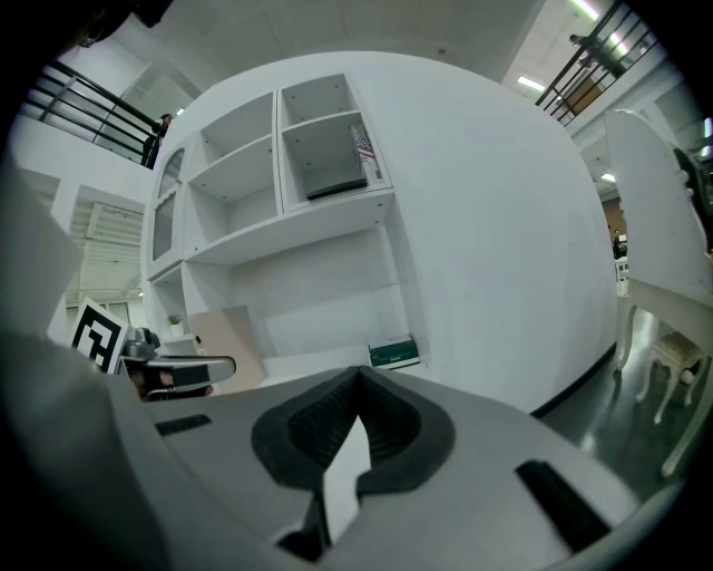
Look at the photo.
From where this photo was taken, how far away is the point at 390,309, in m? About 0.649 m
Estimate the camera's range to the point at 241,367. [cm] About 51.9 cm
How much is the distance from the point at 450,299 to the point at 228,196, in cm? About 105.4 cm
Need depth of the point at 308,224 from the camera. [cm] About 46.3 cm
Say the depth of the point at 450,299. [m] About 0.592 m
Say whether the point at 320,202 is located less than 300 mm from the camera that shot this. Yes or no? No
